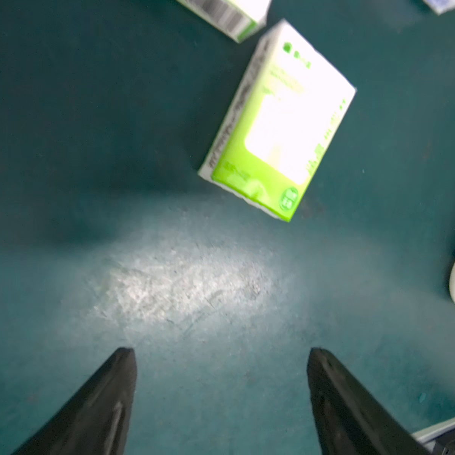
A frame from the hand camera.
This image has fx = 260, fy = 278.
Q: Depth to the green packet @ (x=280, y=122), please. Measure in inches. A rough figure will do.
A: 5 in
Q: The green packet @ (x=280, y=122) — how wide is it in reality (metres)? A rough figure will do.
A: 0.05 m
